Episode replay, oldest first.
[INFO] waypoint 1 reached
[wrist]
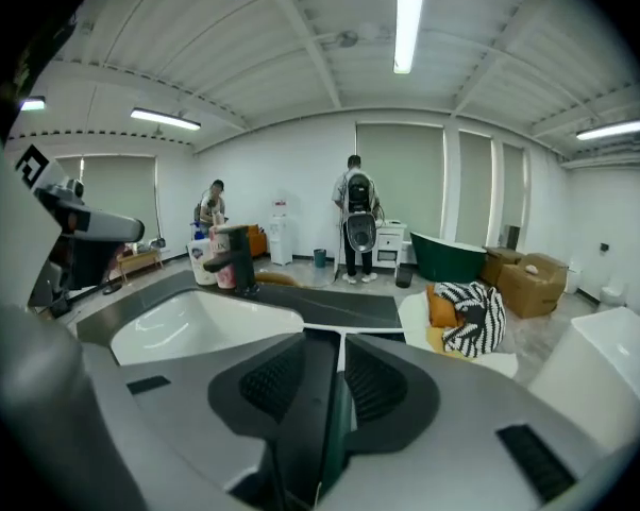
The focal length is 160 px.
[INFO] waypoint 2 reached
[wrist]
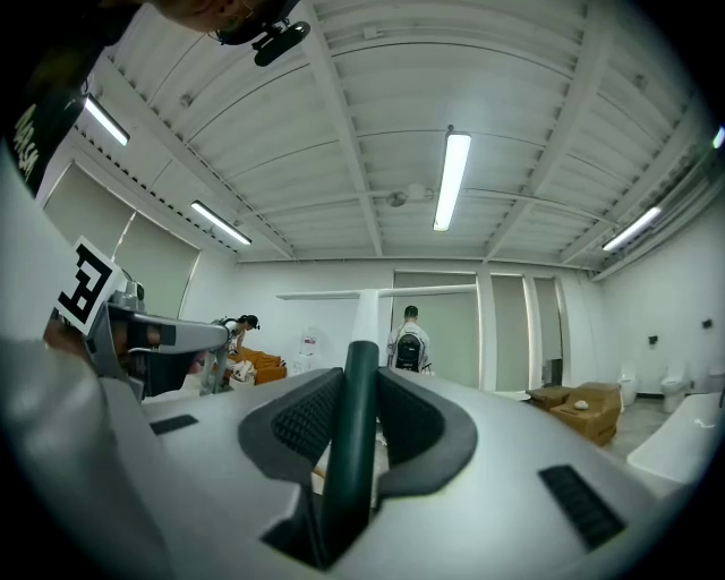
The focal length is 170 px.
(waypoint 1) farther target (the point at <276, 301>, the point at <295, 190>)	The point at <295, 190>
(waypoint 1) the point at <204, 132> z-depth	263 centimeters
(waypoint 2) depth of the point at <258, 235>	305 centimeters
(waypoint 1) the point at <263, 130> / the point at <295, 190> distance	151 centimeters
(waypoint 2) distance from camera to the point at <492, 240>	226 centimeters
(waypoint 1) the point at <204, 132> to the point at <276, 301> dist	443 centimeters
